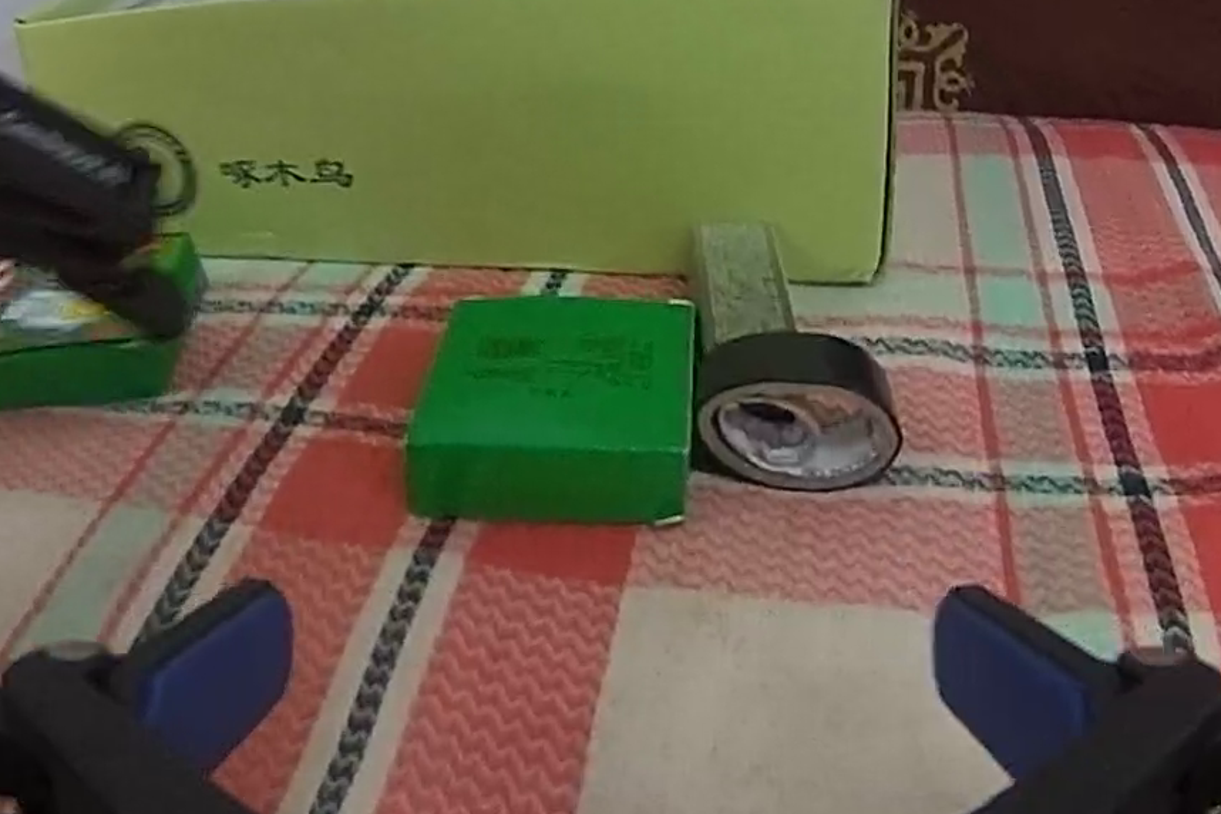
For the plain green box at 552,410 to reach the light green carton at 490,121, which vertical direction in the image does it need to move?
up
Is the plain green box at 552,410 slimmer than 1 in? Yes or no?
no
